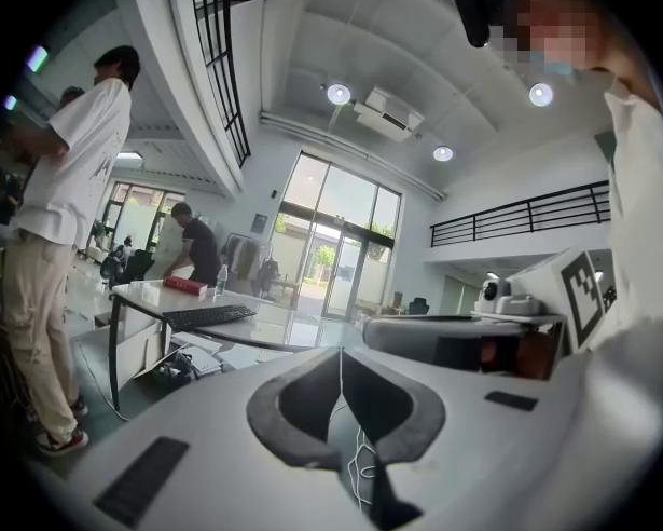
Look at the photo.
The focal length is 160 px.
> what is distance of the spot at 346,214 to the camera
approx. 4.47 meters
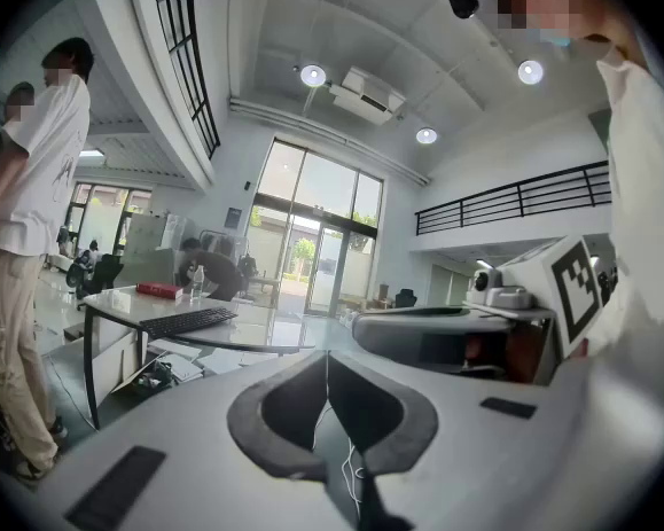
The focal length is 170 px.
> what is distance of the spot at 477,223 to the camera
approx. 3.42 meters
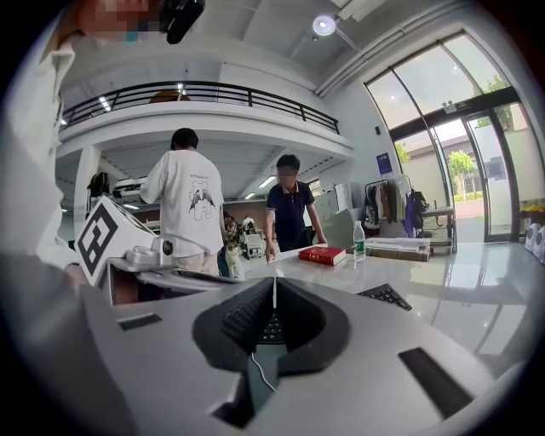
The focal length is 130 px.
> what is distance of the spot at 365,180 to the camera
approx. 2.75 meters
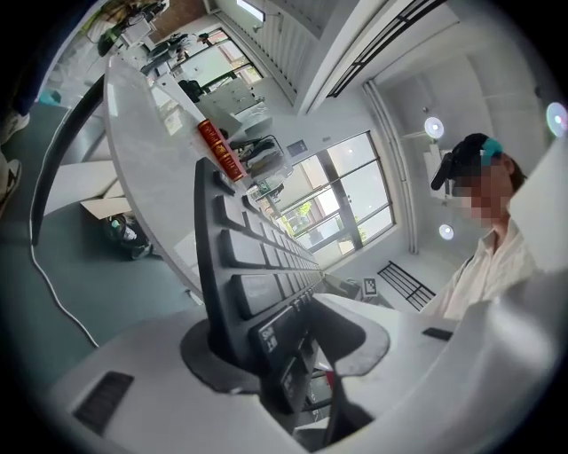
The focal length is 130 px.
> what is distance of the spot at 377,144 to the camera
approx. 2.69 meters
